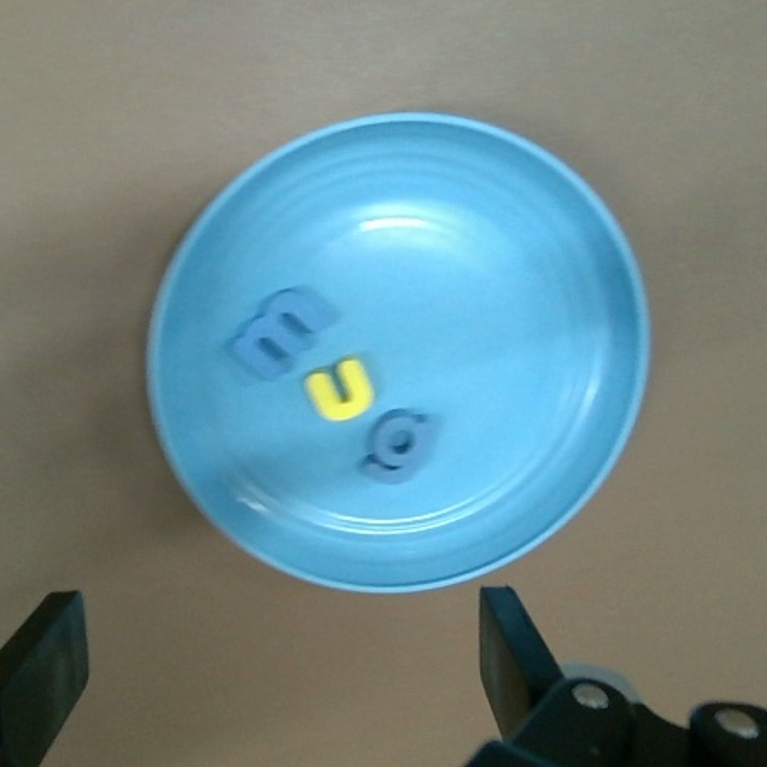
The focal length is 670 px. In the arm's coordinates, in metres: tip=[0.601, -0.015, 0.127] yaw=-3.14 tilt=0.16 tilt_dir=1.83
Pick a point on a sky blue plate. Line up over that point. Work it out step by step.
Sky blue plate: pixel (425, 249)
Going straight down, the gripper lands at: (287, 416)
Gap right in the picture ≈ 0.058 m
Gap up in the picture ≈ 0.070 m
Picture right, in the arm's axes = (cos(yaw), sin(yaw)) = (cos(-3.14), sin(-3.14)) = (-1.000, -0.002)
Picture up, in the arm's axes = (-sin(yaw), cos(yaw)) = (0.002, -1.000)
Move = gap right × picture right + gap up × picture up = 0.058 × (-1.000, -0.002) + 0.070 × (0.002, -1.000) = (-0.058, -0.070) m
Target = tip + move = (0.601, -0.015) + (-0.058, -0.070) = (0.543, -0.085) m
Length of the move = √((-0.058)² + (-0.070)²) = 0.091 m
Lined up before the move (within 0.02 m)? 0.091 ≥ 0.02, so no
